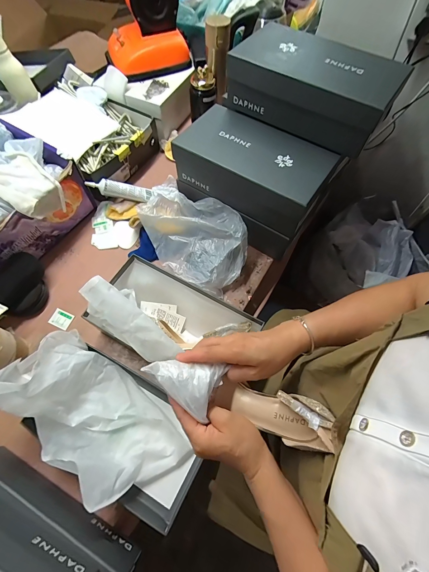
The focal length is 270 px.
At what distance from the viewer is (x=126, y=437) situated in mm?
472

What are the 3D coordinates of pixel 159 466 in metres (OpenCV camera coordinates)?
(-0.091, 0.300, 0.451)

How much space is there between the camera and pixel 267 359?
0.34 meters

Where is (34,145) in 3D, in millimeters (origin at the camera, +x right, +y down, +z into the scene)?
(-374, -290, 562)

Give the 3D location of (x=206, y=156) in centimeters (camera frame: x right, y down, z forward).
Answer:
(-1.6, -24.9, 52.1)

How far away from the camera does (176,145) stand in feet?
1.77

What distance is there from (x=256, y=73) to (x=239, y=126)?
8.8 centimetres

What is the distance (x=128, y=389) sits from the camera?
0.50 meters

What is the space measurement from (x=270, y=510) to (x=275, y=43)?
737mm

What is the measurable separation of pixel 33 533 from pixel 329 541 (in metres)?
0.36

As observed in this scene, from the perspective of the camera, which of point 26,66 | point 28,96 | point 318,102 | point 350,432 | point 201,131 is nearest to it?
point 350,432

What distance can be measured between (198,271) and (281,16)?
751 millimetres

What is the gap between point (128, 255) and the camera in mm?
650

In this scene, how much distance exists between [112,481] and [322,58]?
0.79m

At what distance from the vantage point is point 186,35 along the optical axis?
830 mm

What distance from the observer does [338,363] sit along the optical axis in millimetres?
326

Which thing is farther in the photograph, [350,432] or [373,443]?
[350,432]

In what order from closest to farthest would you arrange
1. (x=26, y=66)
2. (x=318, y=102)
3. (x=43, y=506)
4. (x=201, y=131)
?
1. (x=43, y=506)
2. (x=318, y=102)
3. (x=201, y=131)
4. (x=26, y=66)

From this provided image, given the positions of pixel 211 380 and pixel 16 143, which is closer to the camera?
pixel 211 380

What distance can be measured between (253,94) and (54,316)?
607mm

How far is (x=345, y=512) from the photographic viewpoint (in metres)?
0.22

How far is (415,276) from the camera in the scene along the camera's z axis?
1.242ft

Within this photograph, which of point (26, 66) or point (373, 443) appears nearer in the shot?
point (373, 443)
